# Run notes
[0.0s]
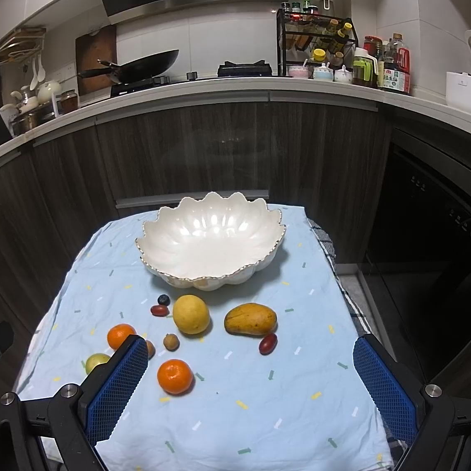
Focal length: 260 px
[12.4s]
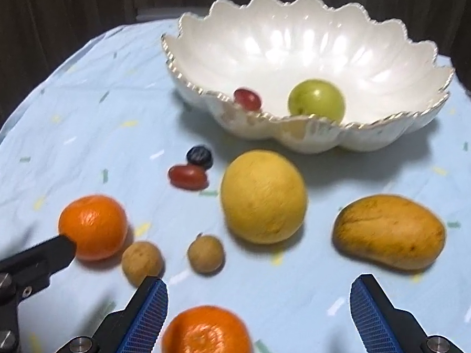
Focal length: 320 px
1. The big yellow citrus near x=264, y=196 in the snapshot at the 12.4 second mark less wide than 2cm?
No.
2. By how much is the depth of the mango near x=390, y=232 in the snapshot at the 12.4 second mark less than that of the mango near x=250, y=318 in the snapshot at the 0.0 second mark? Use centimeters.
17cm.
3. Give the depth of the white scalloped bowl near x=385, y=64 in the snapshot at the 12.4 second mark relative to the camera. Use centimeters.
34cm.
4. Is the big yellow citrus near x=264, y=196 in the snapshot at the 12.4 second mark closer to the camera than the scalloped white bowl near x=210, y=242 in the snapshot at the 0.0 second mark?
Yes.
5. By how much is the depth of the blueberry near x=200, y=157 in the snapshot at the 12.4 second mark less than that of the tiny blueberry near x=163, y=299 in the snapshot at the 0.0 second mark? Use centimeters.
16cm.
